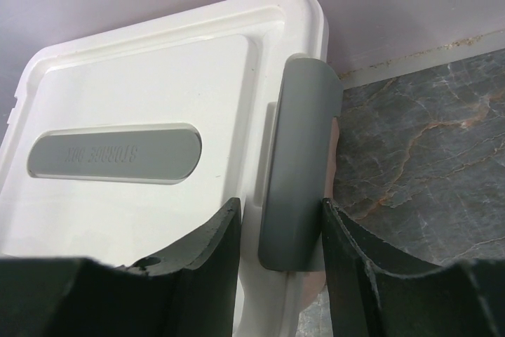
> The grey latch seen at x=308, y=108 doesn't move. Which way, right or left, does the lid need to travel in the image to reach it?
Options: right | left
right
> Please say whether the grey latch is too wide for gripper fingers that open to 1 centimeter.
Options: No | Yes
Yes
